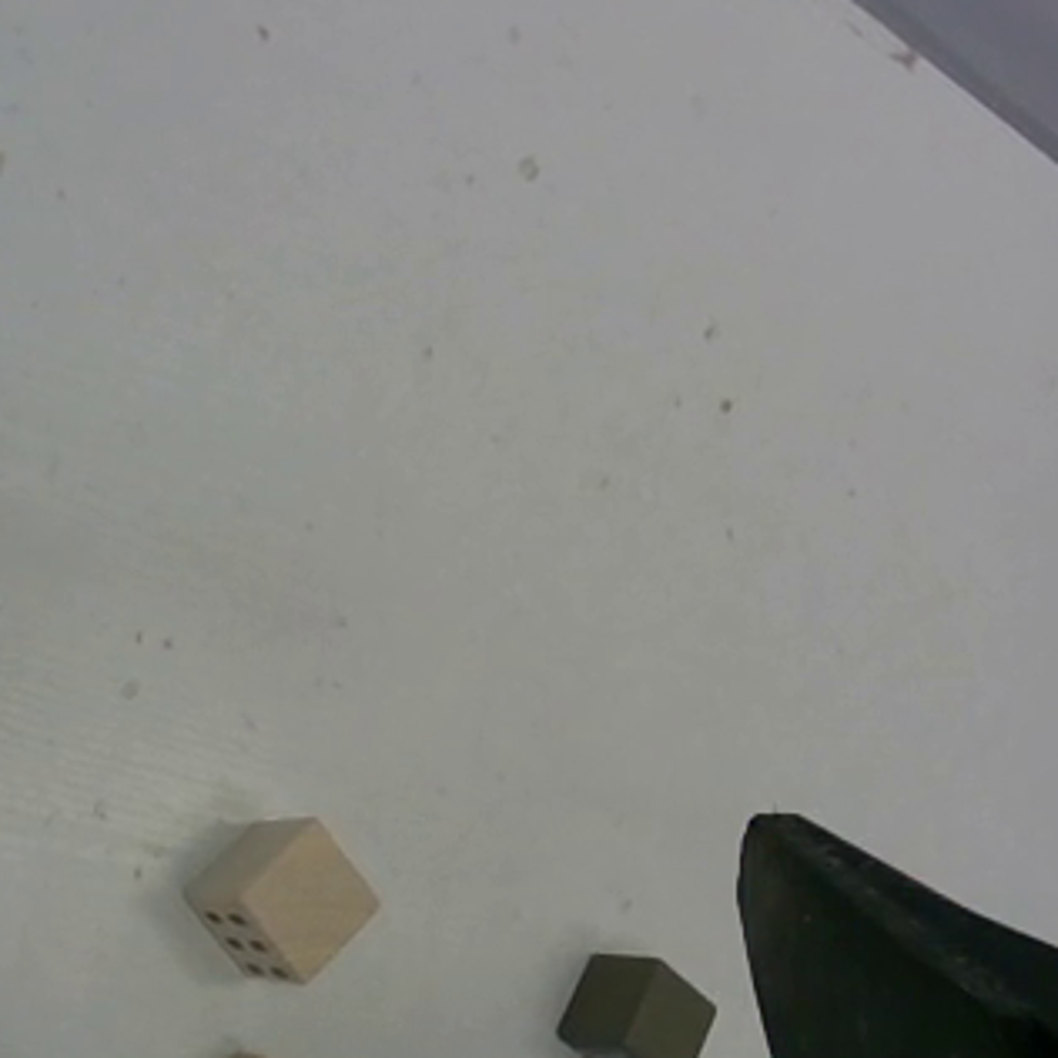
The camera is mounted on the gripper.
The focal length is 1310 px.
(1) To retreat from the tan cube at 282,898, should a gripper at the image's centre head left or right in the picture?
(A) left (B) right
Solution: B
(2) With x increasing rightward in the image, would sorting the list [the tan cube at 282,898, the dark grey cube at 641,1019] by descending x leave it unchanged?
(A) no (B) yes
Solution: A
